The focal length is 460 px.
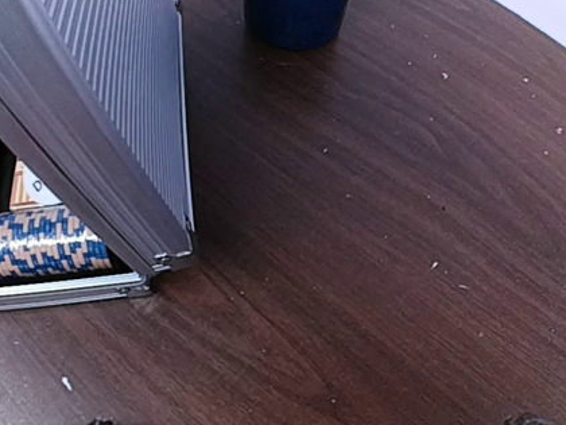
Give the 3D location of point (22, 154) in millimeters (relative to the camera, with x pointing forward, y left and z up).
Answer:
(122, 79, 17)

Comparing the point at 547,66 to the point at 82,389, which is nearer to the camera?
the point at 82,389

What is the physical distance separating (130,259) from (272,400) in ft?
0.352

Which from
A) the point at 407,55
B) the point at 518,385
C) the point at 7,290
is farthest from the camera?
the point at 407,55

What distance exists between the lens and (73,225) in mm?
225

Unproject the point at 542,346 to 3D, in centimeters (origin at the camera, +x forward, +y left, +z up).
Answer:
(25.4, -16.6, -8.7)

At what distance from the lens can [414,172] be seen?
0.307 meters

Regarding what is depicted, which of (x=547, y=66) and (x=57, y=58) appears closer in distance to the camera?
(x=57, y=58)

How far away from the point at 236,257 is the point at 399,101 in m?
0.174

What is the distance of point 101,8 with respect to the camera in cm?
13.7

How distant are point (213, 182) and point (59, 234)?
0.349ft

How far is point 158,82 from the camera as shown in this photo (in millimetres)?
212

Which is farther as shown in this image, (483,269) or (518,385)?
(483,269)

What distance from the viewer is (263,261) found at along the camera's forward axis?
27.1cm

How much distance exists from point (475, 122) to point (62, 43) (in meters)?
0.313

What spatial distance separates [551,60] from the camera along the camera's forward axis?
0.384 metres

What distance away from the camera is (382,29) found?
0.376 metres

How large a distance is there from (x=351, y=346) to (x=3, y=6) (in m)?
0.231

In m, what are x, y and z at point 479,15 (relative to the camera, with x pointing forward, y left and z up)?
(0.403, -0.197, 0.199)

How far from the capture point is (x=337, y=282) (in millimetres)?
268

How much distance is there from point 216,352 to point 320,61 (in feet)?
0.767

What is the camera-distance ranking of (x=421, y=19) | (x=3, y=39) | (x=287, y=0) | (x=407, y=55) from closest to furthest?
(x=3, y=39) → (x=287, y=0) → (x=407, y=55) → (x=421, y=19)

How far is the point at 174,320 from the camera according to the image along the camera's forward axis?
25.1 cm
